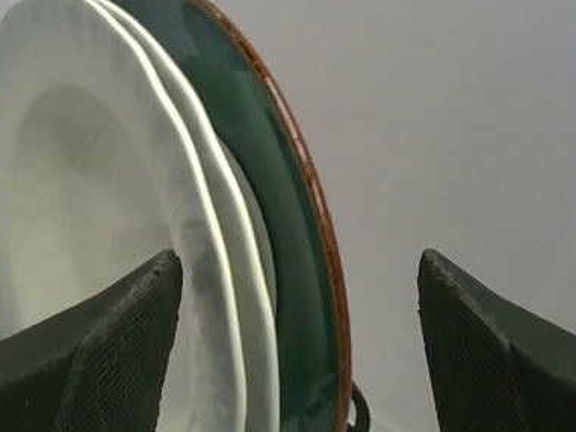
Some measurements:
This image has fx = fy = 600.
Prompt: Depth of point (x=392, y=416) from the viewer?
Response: Roughly 57.4 centimeters

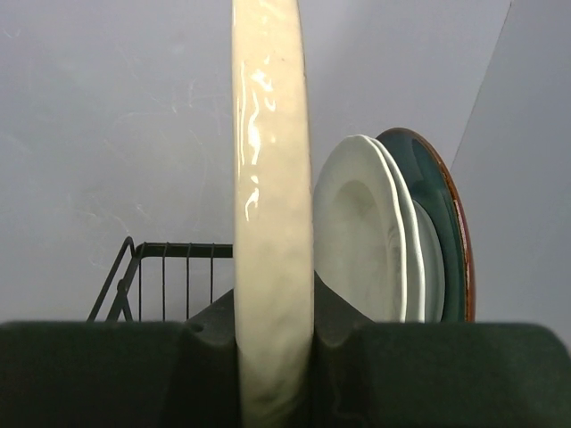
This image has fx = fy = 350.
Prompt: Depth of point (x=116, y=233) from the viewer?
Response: Roughly 48.1 centimeters

